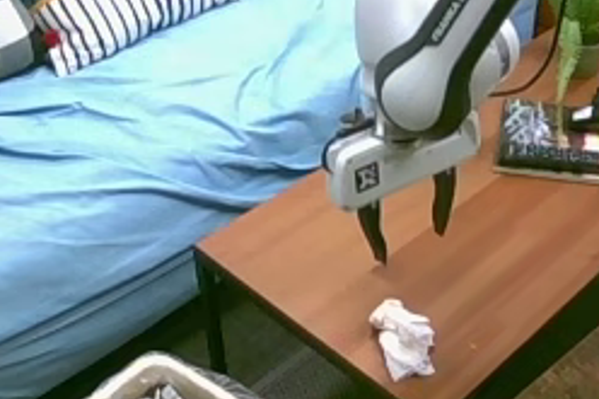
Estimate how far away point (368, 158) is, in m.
1.059
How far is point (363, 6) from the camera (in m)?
0.994
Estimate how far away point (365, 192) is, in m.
1.075
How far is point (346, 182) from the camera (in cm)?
105.3
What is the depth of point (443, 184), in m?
1.151
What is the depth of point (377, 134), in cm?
106.0
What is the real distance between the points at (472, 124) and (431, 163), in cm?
6.7
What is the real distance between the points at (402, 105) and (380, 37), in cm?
11.8
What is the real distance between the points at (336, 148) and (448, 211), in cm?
19.7
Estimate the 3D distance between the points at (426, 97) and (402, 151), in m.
0.201
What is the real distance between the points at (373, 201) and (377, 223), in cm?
3.2
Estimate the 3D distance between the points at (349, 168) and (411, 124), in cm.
15.7
